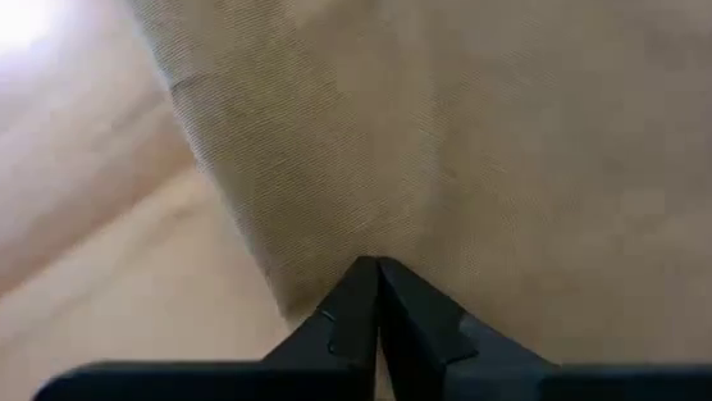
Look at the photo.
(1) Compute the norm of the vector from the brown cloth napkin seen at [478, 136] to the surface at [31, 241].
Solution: I get 131 millimetres.
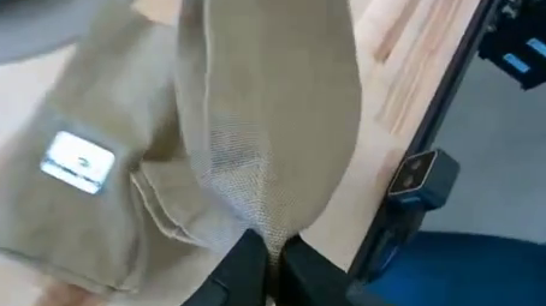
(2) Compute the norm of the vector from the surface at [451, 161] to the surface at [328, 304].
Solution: I get 312 millimetres.
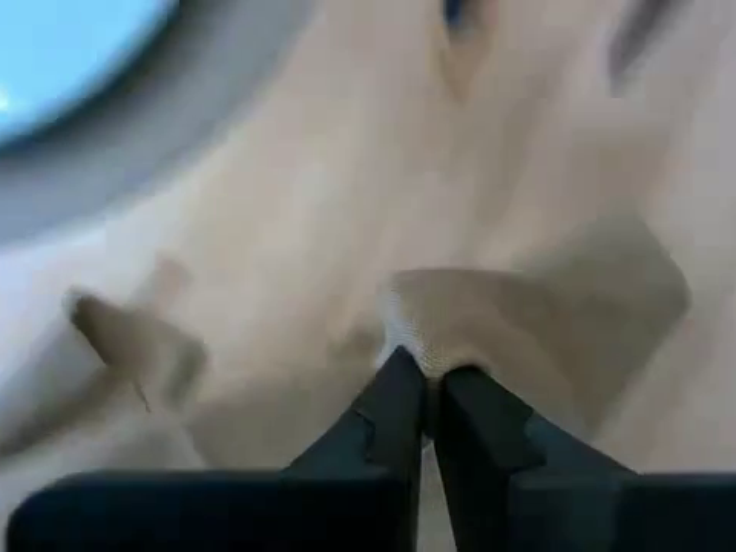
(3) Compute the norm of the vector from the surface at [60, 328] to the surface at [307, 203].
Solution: I get 129 millimetres.
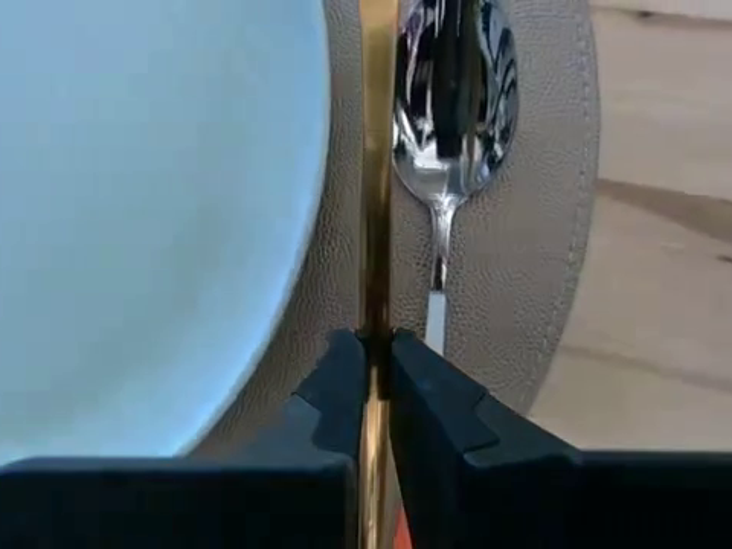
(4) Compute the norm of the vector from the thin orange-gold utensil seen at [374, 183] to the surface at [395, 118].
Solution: I get 19 millimetres.
